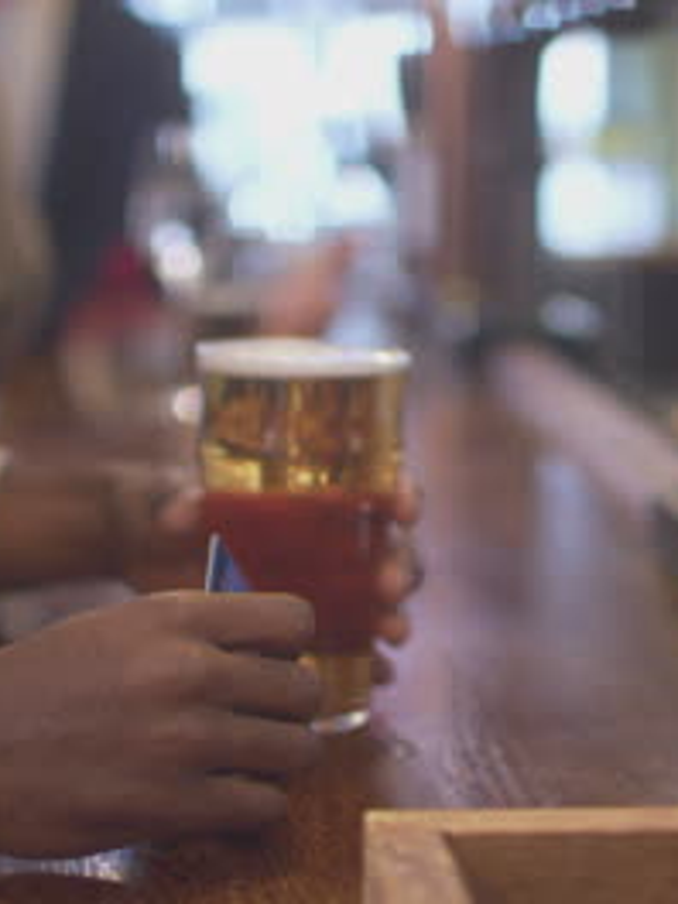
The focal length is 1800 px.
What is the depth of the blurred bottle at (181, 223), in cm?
294.3
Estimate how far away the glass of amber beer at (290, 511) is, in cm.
98.9
